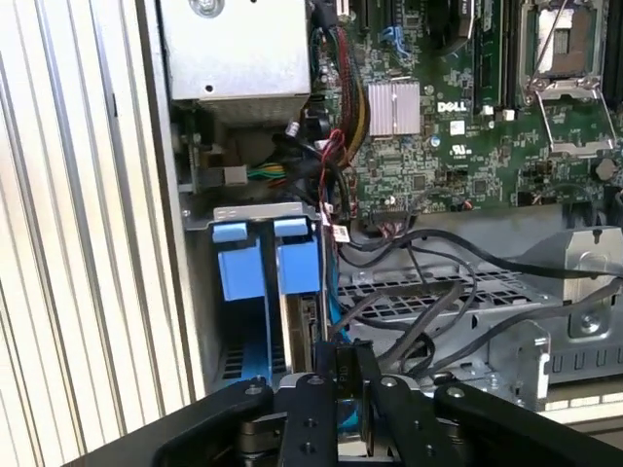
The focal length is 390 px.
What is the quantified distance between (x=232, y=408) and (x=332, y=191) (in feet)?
0.701

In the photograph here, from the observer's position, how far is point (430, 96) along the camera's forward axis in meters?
0.332

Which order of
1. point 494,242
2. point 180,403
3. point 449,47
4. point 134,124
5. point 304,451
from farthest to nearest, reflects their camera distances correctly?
point 494,242 > point 180,403 > point 134,124 > point 449,47 > point 304,451

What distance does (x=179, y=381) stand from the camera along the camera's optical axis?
13.82 inches

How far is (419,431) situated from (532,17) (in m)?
0.381

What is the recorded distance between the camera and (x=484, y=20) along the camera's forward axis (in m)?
0.314

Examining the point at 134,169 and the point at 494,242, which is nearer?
the point at 134,169

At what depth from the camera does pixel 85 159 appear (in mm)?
312

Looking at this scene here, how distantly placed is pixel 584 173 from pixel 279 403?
39.2cm

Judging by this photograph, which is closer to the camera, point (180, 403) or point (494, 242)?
point (180, 403)

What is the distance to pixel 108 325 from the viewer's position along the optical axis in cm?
33.5

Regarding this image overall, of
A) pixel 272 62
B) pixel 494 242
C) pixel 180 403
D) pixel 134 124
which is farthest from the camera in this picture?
pixel 494 242

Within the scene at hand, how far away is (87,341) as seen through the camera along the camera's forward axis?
33.4cm

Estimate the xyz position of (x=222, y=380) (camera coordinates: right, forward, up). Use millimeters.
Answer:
(-58, 251, -93)

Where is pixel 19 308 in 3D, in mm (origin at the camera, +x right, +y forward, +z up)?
(-246, 322, -59)

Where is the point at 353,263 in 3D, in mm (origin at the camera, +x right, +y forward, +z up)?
(40, 364, -23)

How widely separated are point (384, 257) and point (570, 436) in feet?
0.914

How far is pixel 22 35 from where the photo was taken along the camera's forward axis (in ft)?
0.954

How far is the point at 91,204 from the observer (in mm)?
318

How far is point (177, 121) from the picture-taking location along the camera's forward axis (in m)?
0.185

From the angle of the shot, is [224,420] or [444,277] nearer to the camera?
[224,420]

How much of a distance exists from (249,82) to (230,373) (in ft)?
0.612

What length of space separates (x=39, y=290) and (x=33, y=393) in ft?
0.305
